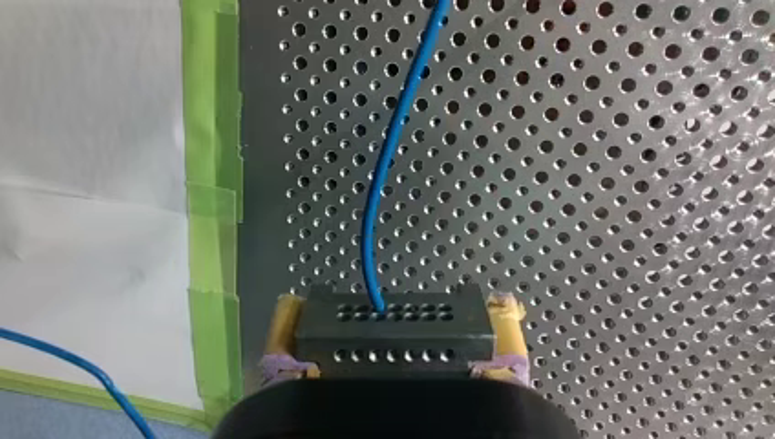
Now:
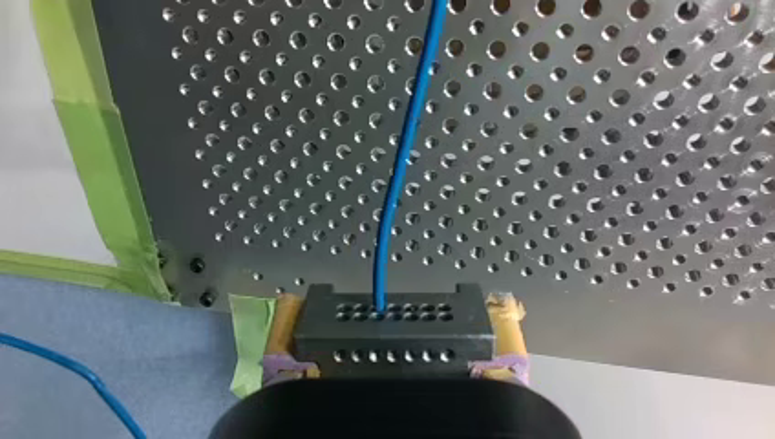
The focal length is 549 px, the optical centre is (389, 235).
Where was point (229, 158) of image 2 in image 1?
hidden
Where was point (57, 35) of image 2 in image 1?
[203, 248]
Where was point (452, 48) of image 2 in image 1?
[491, 282]
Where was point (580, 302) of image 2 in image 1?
out of view
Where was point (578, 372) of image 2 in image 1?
out of view
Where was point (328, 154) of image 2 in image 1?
hidden
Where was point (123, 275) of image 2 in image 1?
[207, 418]
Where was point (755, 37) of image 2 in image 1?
[698, 295]
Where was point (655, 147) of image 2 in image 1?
[633, 357]
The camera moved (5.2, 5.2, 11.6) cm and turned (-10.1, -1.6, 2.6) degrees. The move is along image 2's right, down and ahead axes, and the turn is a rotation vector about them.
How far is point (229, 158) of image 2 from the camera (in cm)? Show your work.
Match in image 1: hidden, so can't triangulate
Estimated depth ≈ 32.9 cm
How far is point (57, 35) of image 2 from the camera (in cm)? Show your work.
Match in image 1: (203, 248)
Lens distortion: small
Without the rotation = (203, 248) rotated by (10.1, 1.6, -2.6) degrees = (217, 159)
Shift in x = 217 - 57 = 160 px
Pixels from centre = 217 - 389 = -172 px
Depth = (focal length · move right - pixels from centre · move ahead) / shift = (549 · 5.2 - (-172) · 11.6) / 160 = (2854.8 - (-1995.2)) / 160 = 4850 / 160 = 30.3 cm
